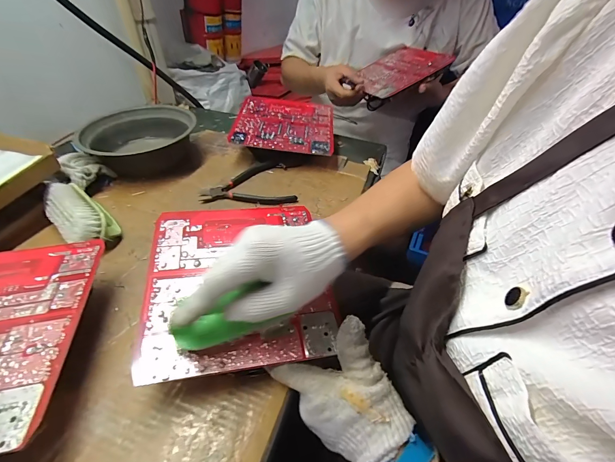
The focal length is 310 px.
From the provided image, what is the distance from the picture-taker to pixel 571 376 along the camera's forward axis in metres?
0.154

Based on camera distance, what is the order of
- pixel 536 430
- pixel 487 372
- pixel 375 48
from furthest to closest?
pixel 375 48 > pixel 487 372 > pixel 536 430

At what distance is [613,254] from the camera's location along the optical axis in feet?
0.480

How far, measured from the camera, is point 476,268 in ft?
0.743

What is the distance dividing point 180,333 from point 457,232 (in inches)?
9.45

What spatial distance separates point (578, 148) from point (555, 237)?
0.174ft

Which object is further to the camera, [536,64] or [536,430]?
[536,64]

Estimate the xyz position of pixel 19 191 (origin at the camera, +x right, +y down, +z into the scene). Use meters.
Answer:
(-0.364, -0.050, 0.392)

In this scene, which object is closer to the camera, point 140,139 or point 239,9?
point 140,139

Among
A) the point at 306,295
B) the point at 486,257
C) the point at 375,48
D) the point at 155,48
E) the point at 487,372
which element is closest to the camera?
the point at 487,372

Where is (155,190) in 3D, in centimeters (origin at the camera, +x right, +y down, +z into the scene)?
(-24.4, -6.5, 49.7)

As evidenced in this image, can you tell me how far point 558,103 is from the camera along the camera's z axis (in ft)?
0.687

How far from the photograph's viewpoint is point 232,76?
1.087 metres

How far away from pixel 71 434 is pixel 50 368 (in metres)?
0.059

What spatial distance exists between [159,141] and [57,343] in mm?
438

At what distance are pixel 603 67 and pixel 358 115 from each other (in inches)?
28.65

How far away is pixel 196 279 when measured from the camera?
1.041 ft

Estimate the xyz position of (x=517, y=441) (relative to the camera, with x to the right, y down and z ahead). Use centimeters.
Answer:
(11.0, 11.0, 16.3)

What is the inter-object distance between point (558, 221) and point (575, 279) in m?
0.042

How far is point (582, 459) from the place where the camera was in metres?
0.146

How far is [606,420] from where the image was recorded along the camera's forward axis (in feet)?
0.432

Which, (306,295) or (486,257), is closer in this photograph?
(486,257)

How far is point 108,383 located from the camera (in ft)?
0.919
